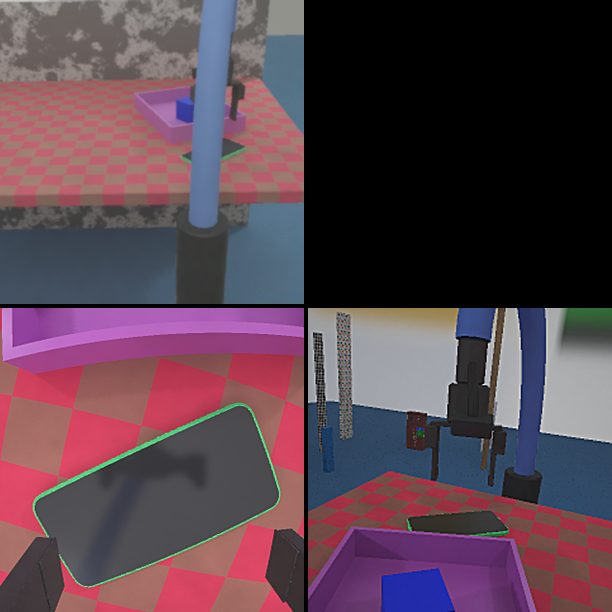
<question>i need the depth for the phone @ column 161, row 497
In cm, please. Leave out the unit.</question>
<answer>16.3</answer>
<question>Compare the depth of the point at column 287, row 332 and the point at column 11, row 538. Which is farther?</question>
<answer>point at column 11, row 538</answer>
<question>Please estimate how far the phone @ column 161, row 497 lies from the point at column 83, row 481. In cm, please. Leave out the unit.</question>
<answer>4.8</answer>
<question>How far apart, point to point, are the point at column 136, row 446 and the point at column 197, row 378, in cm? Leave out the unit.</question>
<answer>5.7</answer>
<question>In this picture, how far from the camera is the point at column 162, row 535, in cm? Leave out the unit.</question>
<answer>16.6</answer>
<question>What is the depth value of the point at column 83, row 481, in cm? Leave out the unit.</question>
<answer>16.0</answer>
